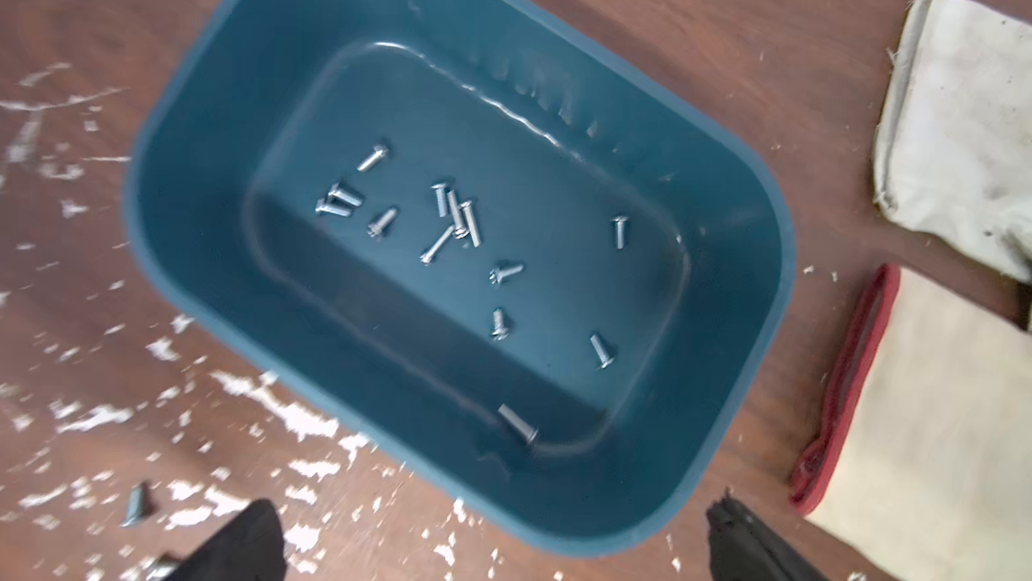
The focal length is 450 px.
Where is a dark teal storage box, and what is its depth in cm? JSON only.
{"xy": [365, 42], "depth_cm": 23.6}
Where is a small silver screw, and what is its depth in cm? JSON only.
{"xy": [383, 220], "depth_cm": 23.0}
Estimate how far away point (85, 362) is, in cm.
22.8
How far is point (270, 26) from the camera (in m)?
0.19
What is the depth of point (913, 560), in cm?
21.2
